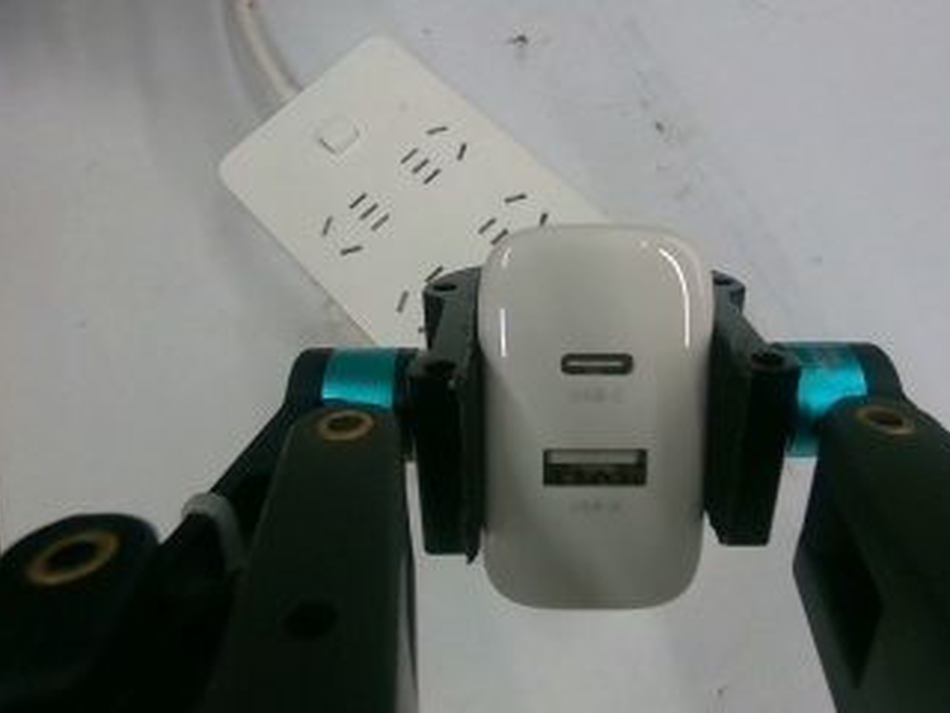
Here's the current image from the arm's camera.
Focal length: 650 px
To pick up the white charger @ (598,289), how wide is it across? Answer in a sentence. The span of the white charger @ (598,289) from edge to edge is 32 mm.
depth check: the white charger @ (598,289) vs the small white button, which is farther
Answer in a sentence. Between the white charger @ (598,289) and the small white button, the object deeper in the scene is the small white button.
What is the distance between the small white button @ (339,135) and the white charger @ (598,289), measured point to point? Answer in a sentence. The direct distance between the small white button @ (339,135) and the white charger @ (598,289) works out to 182 mm.
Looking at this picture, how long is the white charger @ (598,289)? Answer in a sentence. At its longest, the white charger @ (598,289) measures roughly 58 mm.
